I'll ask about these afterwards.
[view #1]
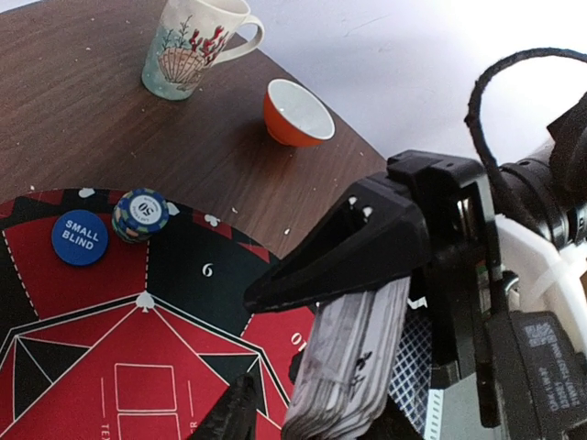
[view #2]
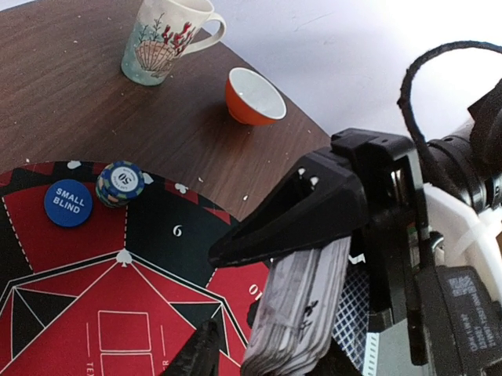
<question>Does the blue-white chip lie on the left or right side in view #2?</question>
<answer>Left.</answer>
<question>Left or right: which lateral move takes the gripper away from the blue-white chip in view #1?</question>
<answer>Right.</answer>
